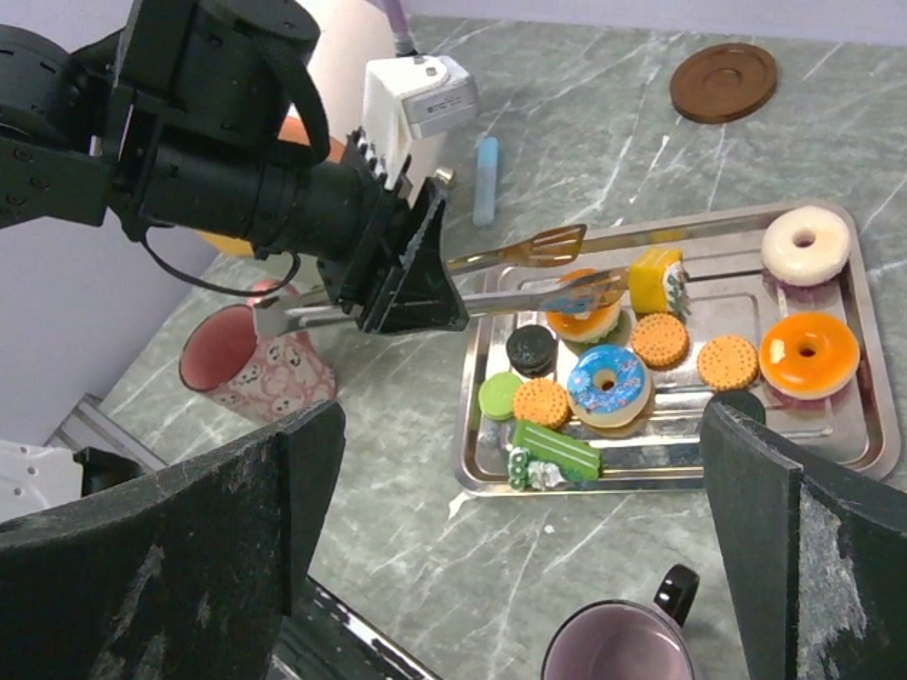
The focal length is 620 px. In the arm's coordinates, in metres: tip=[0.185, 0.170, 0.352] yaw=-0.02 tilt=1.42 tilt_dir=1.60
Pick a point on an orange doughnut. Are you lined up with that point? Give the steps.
Orange doughnut: pixel (807, 349)
Going straight down, the gripper lands at: (677, 592)
Error right in the image ≈ 0.110 m
Error up in the image ≈ 0.178 m
Image right, in the arm's axes = (cos(yaw), sin(yaw)) = (cos(-0.02), sin(-0.02)) = (1.000, -0.020)
Image up, in the arm's axes = (-sin(yaw), cos(yaw)) = (0.020, 1.000)
Move = error right * image right + error up * image up = 0.110 * (1.000, -0.020) + 0.178 * (0.020, 1.000) = (0.114, 0.176) m
New position = tip + move = (0.185, 0.170) + (0.114, 0.176) = (0.299, 0.346) m
Length of the move = sqrt(0.114^2 + 0.176^2) = 0.210 m
Lined up (within 0.02 m)? 0.210 >= 0.02, so no
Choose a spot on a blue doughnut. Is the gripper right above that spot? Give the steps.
Blue doughnut: pixel (606, 357)
Going straight down, the gripper lands at: (677, 592)
Error right in the image ≈ -0.044 m
Error up in the image ≈ 0.191 m
Image right, in the arm's axes = (cos(yaw), sin(yaw)) = (cos(-0.02), sin(-0.02)) = (1.000, -0.020)
Image up, in the arm's axes = (-sin(yaw), cos(yaw)) = (0.020, 1.000)
Move = error right * image right + error up * image up = -0.044 * (1.000, -0.020) + 0.191 * (0.020, 1.000) = (-0.040, 0.192) m
New position = tip + move = (0.185, 0.170) + (-0.040, 0.192) = (0.145, 0.362) m
Length of the move = sqrt((-0.040)^2 + 0.192^2) = 0.196 m
Lined up (within 0.02 m)? 0.196 >= 0.02, so no
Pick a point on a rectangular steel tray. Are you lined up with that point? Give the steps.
Rectangular steel tray: pixel (846, 427)
Going straight down, the gripper lands at: (677, 592)
Error right in the image ≈ 0.127 m
Error up in the image ≈ 0.120 m
Image right, in the arm's axes = (cos(yaw), sin(yaw)) = (cos(-0.02), sin(-0.02)) = (1.000, -0.020)
Image up, in the arm's axes = (-sin(yaw), cos(yaw)) = (0.020, 1.000)
Move = error right * image right + error up * image up = 0.127 * (1.000, -0.020) + 0.120 * (0.020, 1.000) = (0.129, 0.117) m
New position = tip + move = (0.185, 0.170) + (0.129, 0.117) = (0.314, 0.287) m
Length of the move = sqrt(0.129^2 + 0.117^2) = 0.174 m
Lined up (within 0.02 m)? 0.174 >= 0.02, so no
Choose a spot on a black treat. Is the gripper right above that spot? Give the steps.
Black treat: pixel (530, 342)
Going straight down, the gripper lands at: (677, 592)
Error right in the image ≈ -0.117 m
Error up in the image ≈ 0.229 m
Image right, in the arm's axes = (cos(yaw), sin(yaw)) = (cos(-0.02), sin(-0.02)) = (1.000, -0.020)
Image up, in the arm's axes = (-sin(yaw), cos(yaw)) = (0.020, 1.000)
Move = error right * image right + error up * image up = -0.117 * (1.000, -0.020) + 0.229 * (0.020, 1.000) = (-0.112, 0.231) m
New position = tip + move = (0.185, 0.170) + (-0.112, 0.231) = (0.073, 0.401) m
Length of the move = sqrt((-0.112)^2 + 0.231^2) = 0.257 m
Lined up (within 0.02 m)? 0.257 >= 0.02, so no
